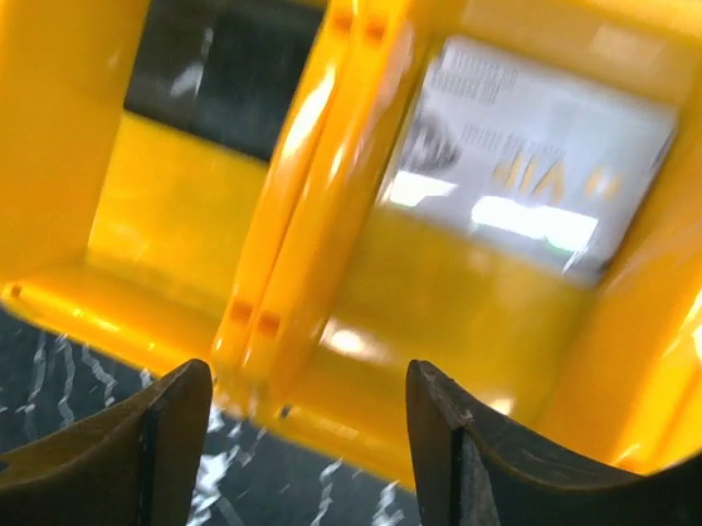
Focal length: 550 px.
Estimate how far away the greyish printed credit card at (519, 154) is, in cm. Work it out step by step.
Physical size ≈ 9.0 cm
Edge pixels: (413, 113), (641, 201)
Size in pixels = sqrt((641 - 413)^2 + (201 - 113)^2) = 244 px
Depth = focal length * physical size / size in pixels = 550 * 9.0 / 244 = 20.3 cm
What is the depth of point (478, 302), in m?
0.225
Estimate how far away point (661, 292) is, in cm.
16.0
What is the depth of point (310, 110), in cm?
15.4
